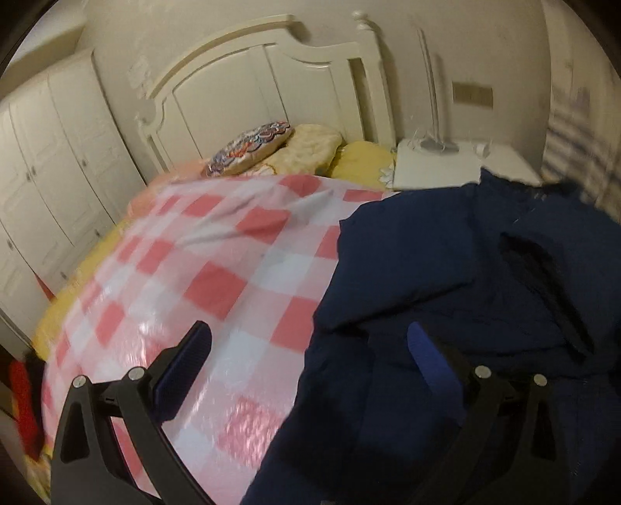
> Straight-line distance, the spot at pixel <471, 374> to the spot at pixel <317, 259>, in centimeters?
21.3 cm
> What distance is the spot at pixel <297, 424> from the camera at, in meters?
0.128 m
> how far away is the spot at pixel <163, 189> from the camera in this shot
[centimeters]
45.7 cm
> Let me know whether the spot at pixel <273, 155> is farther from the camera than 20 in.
yep
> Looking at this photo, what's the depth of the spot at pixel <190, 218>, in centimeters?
30.8 cm
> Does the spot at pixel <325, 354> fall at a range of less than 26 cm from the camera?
yep
